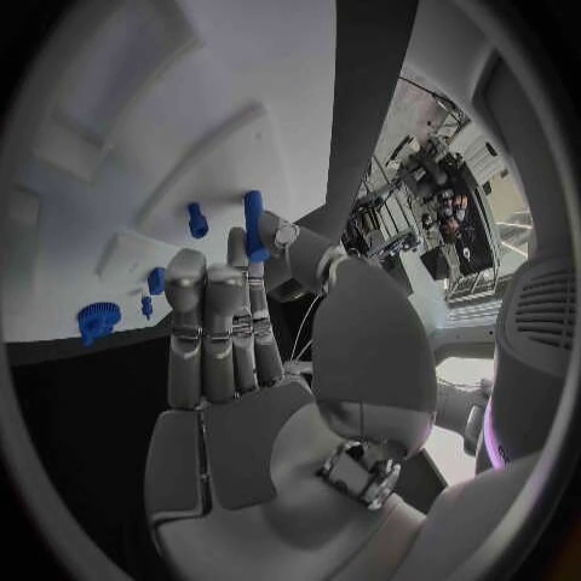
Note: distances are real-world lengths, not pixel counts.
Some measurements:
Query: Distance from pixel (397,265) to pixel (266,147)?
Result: Around 1.524 m
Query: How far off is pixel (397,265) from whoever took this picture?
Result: Around 1.240 m
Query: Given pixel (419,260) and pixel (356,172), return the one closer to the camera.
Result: Pixel (356,172)
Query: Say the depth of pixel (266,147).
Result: Around 0.099 m
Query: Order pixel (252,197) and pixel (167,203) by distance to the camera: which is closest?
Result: Pixel (167,203)
